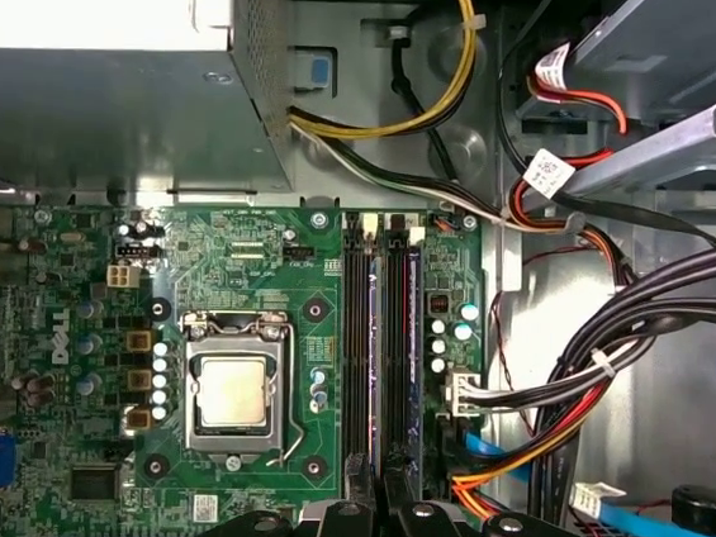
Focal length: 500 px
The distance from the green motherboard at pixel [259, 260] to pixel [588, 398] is 0.154 m.
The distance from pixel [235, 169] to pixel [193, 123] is 0.059 m.
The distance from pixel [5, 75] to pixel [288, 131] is 0.127 m.
